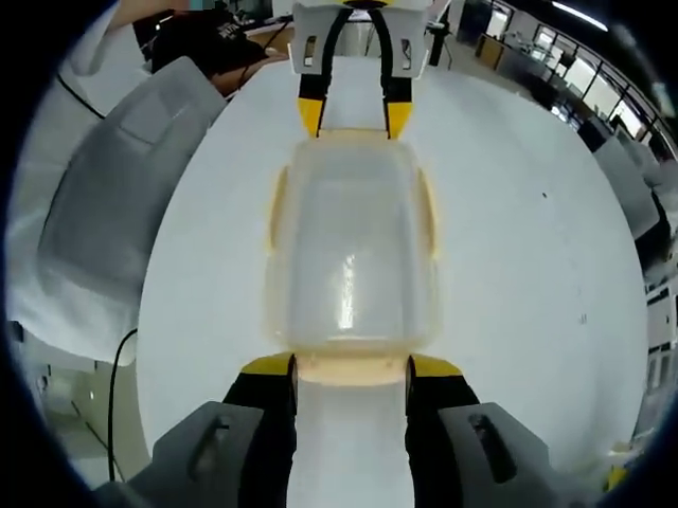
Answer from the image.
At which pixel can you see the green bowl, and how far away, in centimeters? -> I can't tell, because I don't see any green bowl.
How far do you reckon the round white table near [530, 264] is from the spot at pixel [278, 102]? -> Approximately 47.4cm.
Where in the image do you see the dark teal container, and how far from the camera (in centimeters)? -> I don't see the dark teal container anywhere in the frame.
